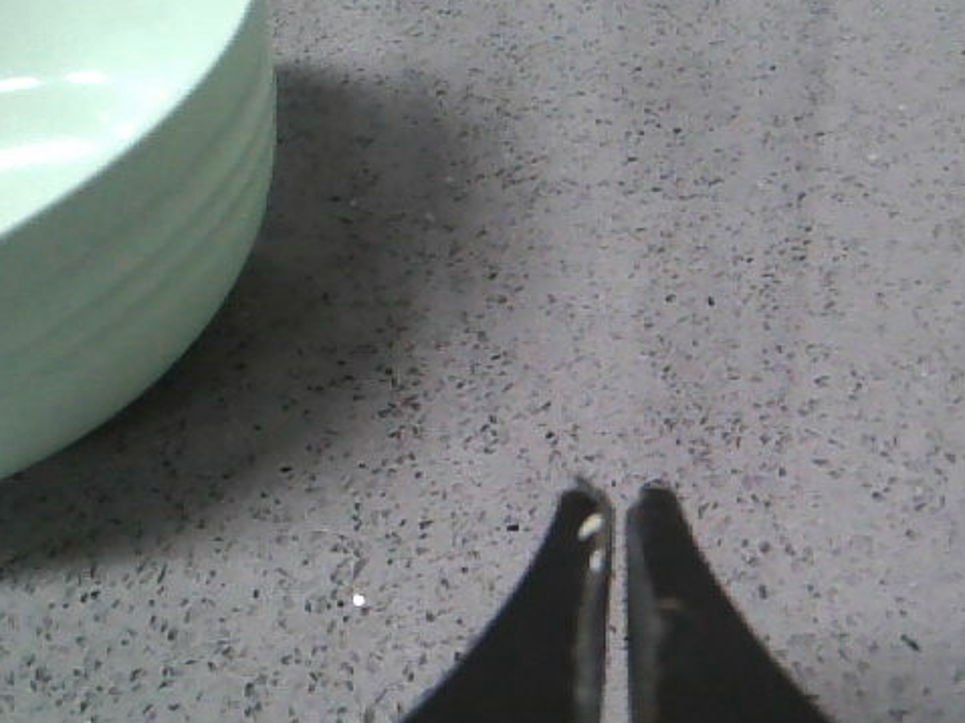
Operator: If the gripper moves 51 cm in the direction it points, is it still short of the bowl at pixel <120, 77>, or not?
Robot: nope
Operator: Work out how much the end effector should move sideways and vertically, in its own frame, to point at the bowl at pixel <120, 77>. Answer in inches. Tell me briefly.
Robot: Move the gripper 6 in left and 1 in up.
